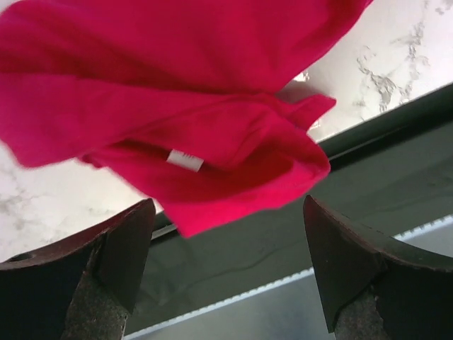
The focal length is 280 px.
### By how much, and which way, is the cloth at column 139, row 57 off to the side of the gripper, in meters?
0.053 to the left

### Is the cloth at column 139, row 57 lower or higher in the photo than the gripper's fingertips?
higher

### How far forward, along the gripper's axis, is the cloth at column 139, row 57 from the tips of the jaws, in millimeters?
78

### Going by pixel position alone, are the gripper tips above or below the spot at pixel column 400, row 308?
above

